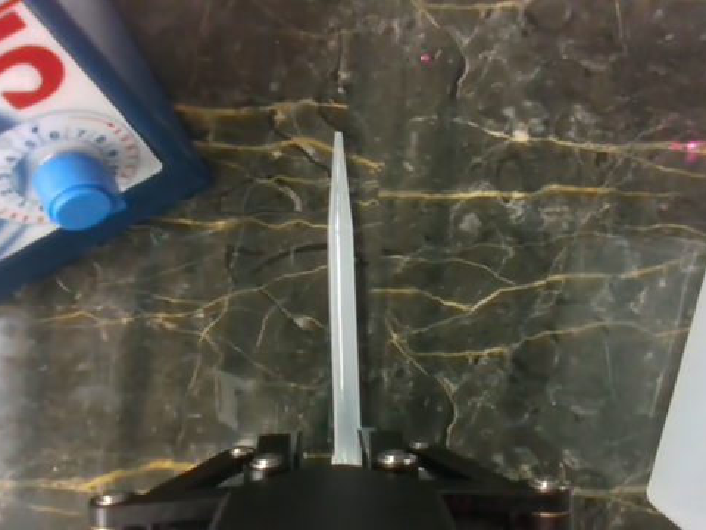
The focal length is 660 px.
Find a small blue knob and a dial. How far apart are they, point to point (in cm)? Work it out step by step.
Small blue knob: pixel (75, 184), depth ≈ 19.3 cm
Dial: pixel (88, 134), depth ≈ 20.0 cm
Offset across the image ≈ 1.6 cm
Depth offset = 20.0 − 19.3 = 0.7 cm
Straight-line distance = √(offset across the image² + depth offset²) = √(1.6² + 0.7²) = 1.7 cm
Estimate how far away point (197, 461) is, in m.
0.27
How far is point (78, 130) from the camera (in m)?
0.20
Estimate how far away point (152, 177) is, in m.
0.23
